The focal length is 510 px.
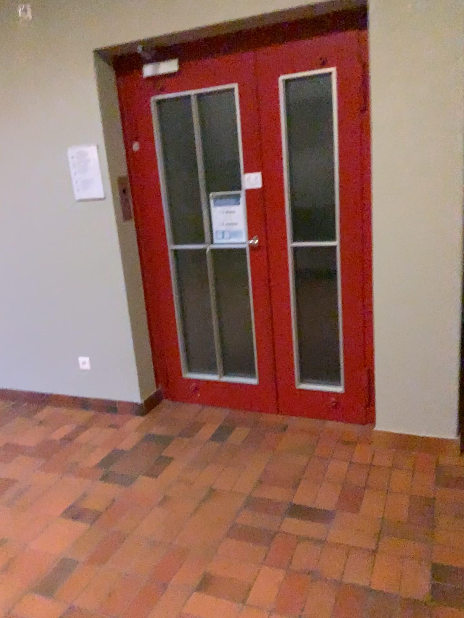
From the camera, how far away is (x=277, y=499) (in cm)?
238

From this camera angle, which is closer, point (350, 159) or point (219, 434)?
point (350, 159)

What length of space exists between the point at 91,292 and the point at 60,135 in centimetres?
97

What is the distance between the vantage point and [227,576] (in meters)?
1.95

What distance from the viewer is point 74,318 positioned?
3.40 metres

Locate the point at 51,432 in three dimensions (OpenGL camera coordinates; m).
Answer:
(-1.14, -0.82, -3.23)

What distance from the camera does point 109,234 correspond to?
10.2 feet

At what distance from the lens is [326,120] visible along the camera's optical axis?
8.72 ft

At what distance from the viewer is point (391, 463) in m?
2.58

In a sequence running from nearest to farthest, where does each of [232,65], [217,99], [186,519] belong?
[186,519], [232,65], [217,99]

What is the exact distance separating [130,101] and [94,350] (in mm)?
1588

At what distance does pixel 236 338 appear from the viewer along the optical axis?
10.6 ft

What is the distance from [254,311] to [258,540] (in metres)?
1.35

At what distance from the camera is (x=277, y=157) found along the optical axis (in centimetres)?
280

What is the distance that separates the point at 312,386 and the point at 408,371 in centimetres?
67

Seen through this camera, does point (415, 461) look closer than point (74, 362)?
Yes

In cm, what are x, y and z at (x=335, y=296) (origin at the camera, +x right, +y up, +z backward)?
(59, 3, -288)

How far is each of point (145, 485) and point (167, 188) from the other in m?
2.28

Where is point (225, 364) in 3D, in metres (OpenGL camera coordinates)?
(-0.04, -0.40, -3.32)

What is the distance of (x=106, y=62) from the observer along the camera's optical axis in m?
2.94

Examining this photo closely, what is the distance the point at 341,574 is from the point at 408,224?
1.54 meters

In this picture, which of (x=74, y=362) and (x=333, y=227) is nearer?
(x=333, y=227)

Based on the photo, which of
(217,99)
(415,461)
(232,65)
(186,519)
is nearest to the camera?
(186,519)
